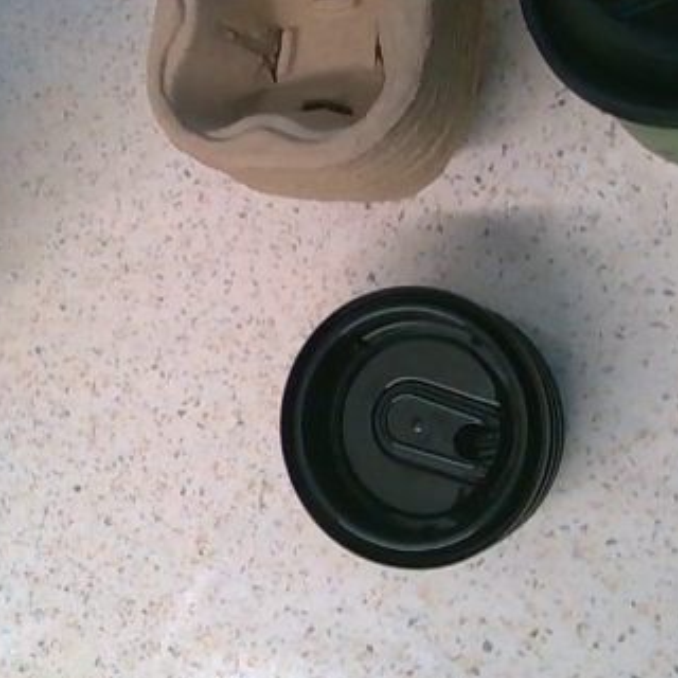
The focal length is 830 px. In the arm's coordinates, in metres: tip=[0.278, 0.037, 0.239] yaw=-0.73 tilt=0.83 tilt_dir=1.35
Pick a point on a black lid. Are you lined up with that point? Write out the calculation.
Black lid: at (420, 407)
Spot straight below the gripper: (607, 463)
Offset right in the image: about -0.053 m
Offset up in the image: about 0.020 m
Image right, in the arm's axes = (cos(yaw), sin(yaw)) = (cos(-0.73), sin(-0.73)) = (0.745, -0.667)
Image up, in the arm's axes = (-sin(yaw), cos(yaw)) = (0.667, 0.745)
Move = offset right * image right + offset up * image up = -0.053 * (0.745, -0.667) + 0.020 * (0.667, 0.745) = (-0.026, 0.050) m
Target = tip + move = (0.278, 0.037) + (-0.026, 0.050) = (0.252, 0.087) m
Distance to move = sqrt((-0.026)^2 + 0.050^2) = 0.056 m
Lined up (within 0.02 m)? 0.056 >= 0.02, so no
